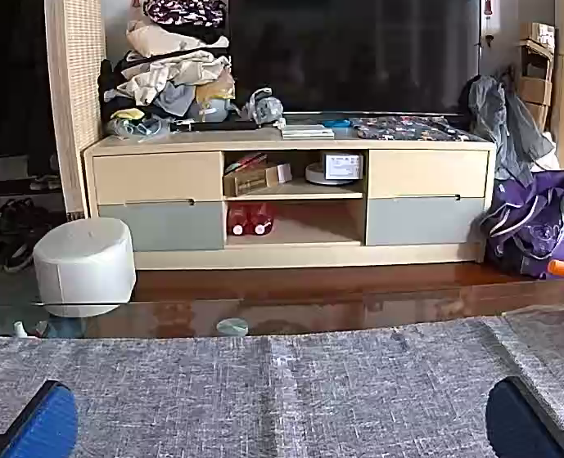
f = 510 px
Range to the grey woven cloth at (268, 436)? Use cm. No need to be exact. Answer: Roughly 49 cm.
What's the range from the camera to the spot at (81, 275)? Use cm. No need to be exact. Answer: Roughly 135 cm.
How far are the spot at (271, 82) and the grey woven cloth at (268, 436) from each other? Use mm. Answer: Roughly 1733 mm.
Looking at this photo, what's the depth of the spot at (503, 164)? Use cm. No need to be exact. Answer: Roughly 186 cm.
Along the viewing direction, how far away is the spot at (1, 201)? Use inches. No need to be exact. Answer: Roughly 82 in.
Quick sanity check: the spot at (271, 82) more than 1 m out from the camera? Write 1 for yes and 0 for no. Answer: 1
